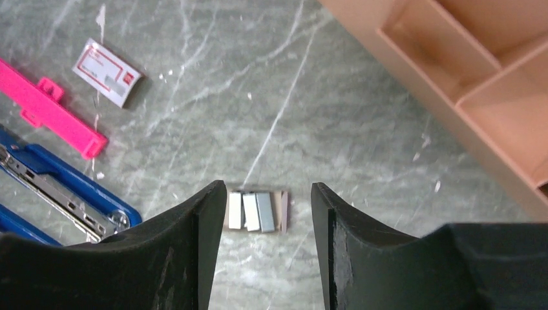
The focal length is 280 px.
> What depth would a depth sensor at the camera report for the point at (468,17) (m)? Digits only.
0.208
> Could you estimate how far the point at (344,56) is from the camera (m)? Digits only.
0.255
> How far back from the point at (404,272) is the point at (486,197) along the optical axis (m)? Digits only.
0.194
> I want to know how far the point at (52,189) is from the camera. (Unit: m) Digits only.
0.268
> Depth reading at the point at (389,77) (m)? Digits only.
0.250
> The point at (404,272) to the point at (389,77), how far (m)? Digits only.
0.235
